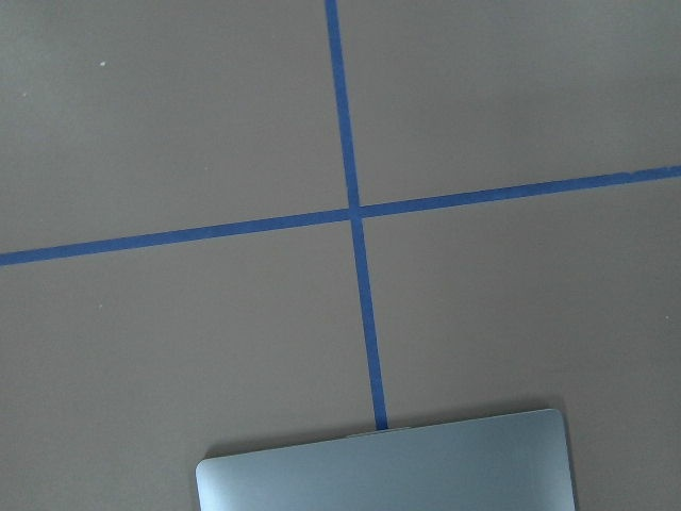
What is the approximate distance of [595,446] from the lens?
0.418 metres

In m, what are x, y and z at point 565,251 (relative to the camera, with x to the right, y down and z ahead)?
(0.190, -0.005, 0.418)

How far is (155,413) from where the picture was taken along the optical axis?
41.8cm

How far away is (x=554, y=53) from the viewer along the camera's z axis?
1.368ft

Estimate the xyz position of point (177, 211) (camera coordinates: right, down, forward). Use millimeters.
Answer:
(-138, -39, 417)

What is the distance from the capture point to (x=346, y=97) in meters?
0.417

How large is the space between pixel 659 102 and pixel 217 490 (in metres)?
0.494

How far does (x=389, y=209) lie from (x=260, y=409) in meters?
0.202

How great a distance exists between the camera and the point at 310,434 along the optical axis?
418 millimetres

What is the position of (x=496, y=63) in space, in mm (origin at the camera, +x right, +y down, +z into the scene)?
(132, -164, 417)

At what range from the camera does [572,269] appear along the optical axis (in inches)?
16.46

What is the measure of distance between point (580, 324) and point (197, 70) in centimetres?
38.8

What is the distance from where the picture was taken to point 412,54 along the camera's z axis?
1.368 ft

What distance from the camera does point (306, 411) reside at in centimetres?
41.8

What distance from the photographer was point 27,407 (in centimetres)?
41.7

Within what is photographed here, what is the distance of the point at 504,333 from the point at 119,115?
37.4cm

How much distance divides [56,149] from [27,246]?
0.086m

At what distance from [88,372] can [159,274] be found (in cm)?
10.2
